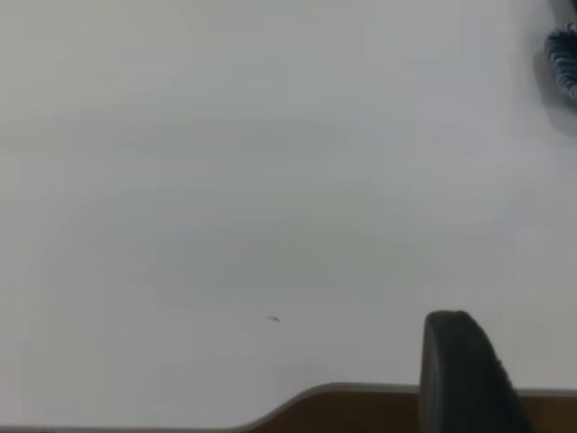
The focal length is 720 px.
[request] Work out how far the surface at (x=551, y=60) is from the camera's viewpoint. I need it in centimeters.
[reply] 48.2
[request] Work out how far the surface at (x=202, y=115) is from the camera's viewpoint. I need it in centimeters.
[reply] 45.8
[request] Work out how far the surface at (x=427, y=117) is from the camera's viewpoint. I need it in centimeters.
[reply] 46.8
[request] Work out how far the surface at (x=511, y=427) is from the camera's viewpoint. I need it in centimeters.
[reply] 9.3
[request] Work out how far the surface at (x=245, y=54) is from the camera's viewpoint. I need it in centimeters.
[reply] 47.9
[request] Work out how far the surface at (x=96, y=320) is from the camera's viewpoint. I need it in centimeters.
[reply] 38.9
